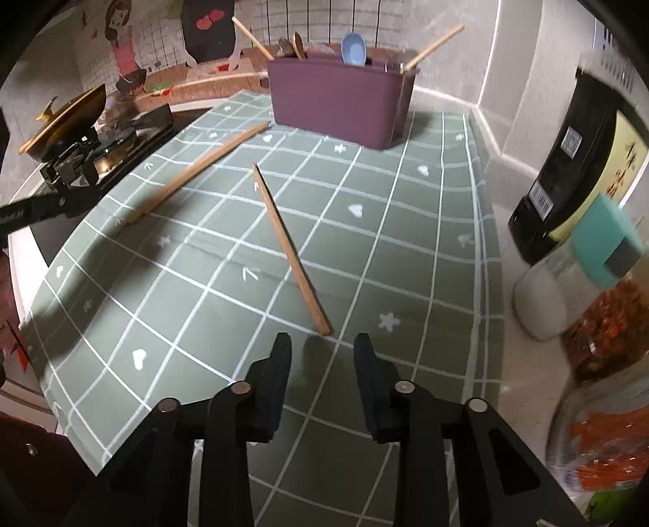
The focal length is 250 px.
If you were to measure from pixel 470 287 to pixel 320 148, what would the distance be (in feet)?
0.725

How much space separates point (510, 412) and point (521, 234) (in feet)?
0.540

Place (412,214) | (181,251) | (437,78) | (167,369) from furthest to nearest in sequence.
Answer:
(437,78) → (412,214) → (181,251) → (167,369)

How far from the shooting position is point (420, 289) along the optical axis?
166mm

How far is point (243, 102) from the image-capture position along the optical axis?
37.4 cm

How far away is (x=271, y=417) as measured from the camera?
67mm

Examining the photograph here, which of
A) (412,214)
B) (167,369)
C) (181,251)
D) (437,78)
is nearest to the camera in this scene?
(167,369)

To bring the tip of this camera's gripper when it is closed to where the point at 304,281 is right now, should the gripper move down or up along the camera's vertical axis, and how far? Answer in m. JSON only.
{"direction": "up", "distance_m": 0.032}

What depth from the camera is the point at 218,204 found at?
218 millimetres

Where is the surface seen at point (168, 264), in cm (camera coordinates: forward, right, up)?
(17.9, -12.8, 0.9)

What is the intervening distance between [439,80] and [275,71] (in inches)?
10.41

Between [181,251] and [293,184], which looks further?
[293,184]

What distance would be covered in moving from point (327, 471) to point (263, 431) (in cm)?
7.6

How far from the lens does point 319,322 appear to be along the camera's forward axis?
0.502 ft

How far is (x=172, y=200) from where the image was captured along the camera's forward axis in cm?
22.8

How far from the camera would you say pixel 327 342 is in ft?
0.483

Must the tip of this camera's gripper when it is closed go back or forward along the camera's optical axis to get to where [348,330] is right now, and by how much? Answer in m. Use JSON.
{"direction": "forward", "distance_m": 0.022}

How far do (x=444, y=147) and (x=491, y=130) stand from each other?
2.90 inches

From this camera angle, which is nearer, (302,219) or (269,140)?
(302,219)

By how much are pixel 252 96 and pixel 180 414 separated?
20.79 inches

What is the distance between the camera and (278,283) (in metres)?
0.170

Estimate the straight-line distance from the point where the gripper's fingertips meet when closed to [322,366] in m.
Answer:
0.020

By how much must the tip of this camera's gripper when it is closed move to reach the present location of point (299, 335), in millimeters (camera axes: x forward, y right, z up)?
(21, -15, 0)

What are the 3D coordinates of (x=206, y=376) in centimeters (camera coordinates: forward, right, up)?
(13.4, -7.3, -6.3)

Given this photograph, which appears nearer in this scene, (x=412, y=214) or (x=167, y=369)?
(x=167, y=369)

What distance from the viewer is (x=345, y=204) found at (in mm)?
215

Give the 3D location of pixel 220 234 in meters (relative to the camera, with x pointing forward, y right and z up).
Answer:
(0.197, -0.086, 0.035)
